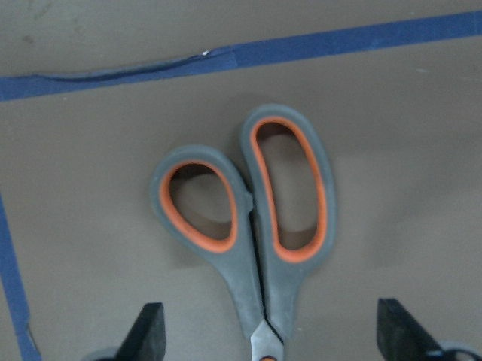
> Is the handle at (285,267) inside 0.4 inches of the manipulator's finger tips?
No.
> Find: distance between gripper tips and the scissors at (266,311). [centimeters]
0.2 centimeters.
